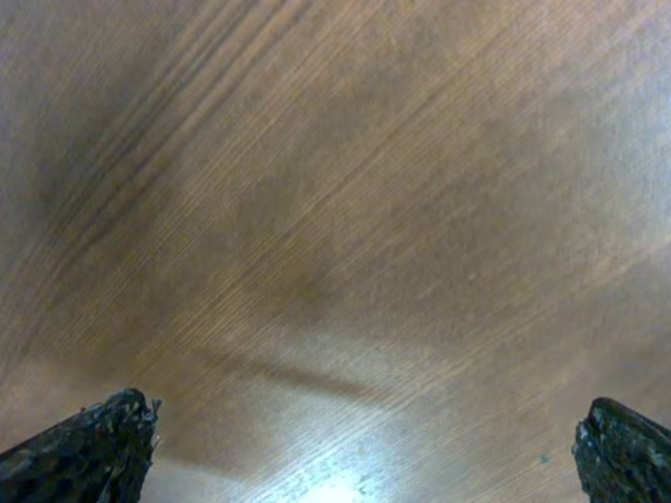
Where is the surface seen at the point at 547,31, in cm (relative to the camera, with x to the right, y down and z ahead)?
(8.4, -8.8, 17.3)

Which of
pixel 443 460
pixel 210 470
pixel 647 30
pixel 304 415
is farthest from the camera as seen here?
pixel 210 470

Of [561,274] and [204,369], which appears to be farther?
[204,369]

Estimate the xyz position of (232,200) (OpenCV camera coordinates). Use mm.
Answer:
(-52, -26, 236)

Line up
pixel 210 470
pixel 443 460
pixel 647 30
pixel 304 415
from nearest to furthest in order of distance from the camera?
pixel 647 30, pixel 443 460, pixel 304 415, pixel 210 470

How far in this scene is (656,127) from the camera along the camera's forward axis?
168 millimetres

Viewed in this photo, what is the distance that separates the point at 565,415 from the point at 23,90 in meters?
0.33

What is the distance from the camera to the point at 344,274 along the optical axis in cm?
22.5

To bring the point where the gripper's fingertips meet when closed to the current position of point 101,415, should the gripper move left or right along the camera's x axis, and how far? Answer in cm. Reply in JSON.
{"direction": "left", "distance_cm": 4.8}

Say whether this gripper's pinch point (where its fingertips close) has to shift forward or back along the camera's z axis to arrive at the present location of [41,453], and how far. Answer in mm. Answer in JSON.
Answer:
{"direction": "back", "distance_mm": 26}

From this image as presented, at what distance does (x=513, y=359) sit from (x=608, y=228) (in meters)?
0.07

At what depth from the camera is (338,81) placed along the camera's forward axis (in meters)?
0.20

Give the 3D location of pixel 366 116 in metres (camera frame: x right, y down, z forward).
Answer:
(0.015, -0.061, 0.204)

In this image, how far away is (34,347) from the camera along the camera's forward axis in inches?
12.11

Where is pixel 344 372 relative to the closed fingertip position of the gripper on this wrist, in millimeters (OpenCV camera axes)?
(-2, 28, 142)

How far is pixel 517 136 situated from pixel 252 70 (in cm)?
12.5

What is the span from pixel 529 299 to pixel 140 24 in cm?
23.0

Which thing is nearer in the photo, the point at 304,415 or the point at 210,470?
the point at 304,415

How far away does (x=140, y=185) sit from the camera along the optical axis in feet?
0.83

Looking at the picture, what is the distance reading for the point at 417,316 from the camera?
0.713ft

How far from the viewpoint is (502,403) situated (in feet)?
0.70

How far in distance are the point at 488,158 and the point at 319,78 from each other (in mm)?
84

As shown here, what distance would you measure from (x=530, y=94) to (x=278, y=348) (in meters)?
0.17

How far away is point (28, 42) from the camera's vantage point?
0.26 meters

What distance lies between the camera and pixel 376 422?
237mm

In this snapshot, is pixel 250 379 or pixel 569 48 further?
pixel 250 379

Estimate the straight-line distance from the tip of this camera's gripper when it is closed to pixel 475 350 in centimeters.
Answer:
13.2
